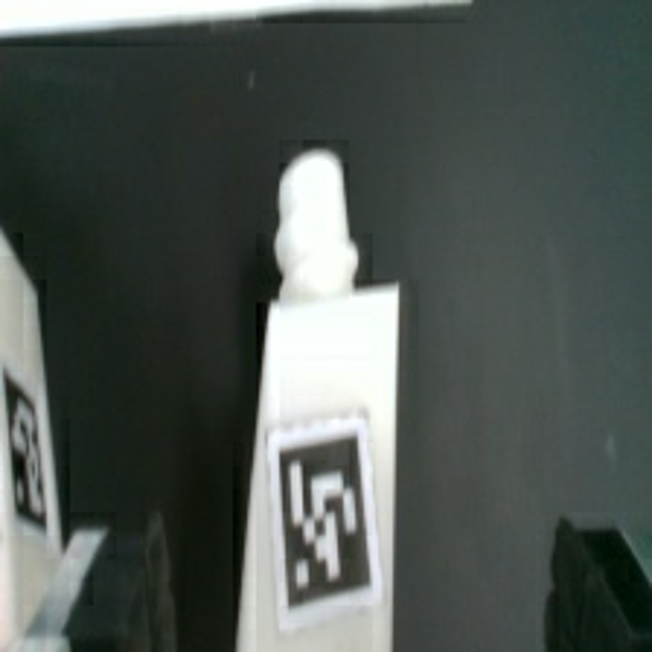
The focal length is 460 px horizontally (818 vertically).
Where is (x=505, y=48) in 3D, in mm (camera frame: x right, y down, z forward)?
(74, -65, 197)

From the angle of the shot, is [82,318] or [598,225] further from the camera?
[598,225]

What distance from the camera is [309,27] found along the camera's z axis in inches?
7.03

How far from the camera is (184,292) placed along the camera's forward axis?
5.86 inches

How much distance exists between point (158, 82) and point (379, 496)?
112 mm

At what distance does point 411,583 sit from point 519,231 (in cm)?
8.9

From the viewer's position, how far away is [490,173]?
0.18 metres

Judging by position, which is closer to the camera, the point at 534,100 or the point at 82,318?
the point at 82,318

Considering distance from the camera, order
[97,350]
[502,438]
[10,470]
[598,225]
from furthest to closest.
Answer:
[598,225]
[502,438]
[97,350]
[10,470]

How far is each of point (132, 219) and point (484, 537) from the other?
13.0 centimetres

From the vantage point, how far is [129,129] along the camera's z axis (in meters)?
0.16

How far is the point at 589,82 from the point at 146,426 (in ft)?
0.65

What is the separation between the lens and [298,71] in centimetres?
17.4

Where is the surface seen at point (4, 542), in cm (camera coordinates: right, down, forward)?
(-6.7, 2.6, 9.4)

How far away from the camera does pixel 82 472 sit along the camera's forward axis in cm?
13.3

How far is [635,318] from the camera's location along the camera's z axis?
183mm

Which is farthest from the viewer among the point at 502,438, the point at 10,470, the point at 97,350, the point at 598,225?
the point at 598,225

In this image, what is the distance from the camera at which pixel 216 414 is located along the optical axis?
0.470 feet

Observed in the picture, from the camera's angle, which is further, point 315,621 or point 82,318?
point 82,318

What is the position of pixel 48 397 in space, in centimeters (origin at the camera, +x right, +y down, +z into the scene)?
(-8.2, 1.3, 13.4)

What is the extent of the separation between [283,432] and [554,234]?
5.06 inches

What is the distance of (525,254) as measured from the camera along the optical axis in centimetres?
17.9

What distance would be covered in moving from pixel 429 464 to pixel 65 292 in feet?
0.39
